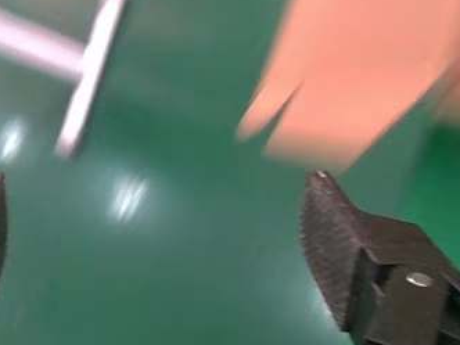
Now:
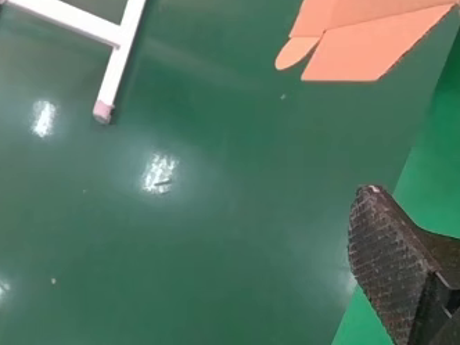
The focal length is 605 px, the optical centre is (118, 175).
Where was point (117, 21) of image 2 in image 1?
[82, 51]
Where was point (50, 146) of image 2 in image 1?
[18, 174]
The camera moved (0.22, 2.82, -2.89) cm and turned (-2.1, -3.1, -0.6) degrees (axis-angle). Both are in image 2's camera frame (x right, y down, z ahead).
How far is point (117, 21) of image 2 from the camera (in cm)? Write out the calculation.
In image 1: (82, 51)
Lens distortion: small
With the camera's turn undone = (82, 51) rotated by (2.1, 3.1, 0.6) degrees = (116, 28)
Shift in y = 28 − 21 = 7 px, too small to triangulate
Estimated depth ≈ 200.2 cm
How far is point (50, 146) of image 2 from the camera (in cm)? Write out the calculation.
In image 1: (18, 174)
Lens distortion: small
With the camera's turn undone = (18, 174) rotated by (2.1, 3.1, 0.6) degrees = (51, 151)
Shift in y = 151 − 146 = 5 px, too small to triangulate
Estimated depth ≈ 215.9 cm
